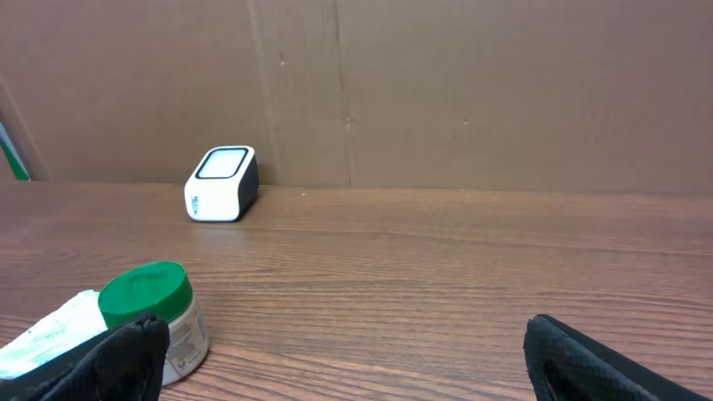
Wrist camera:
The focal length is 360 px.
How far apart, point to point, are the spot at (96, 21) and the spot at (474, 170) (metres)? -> 0.730 m
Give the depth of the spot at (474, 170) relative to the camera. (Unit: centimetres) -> 59.6 cm
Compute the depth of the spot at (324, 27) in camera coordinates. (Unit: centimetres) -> 55.5 cm
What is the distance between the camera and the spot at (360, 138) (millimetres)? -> 619 mm
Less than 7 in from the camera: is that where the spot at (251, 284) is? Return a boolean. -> False
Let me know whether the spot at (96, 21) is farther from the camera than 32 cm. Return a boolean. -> True
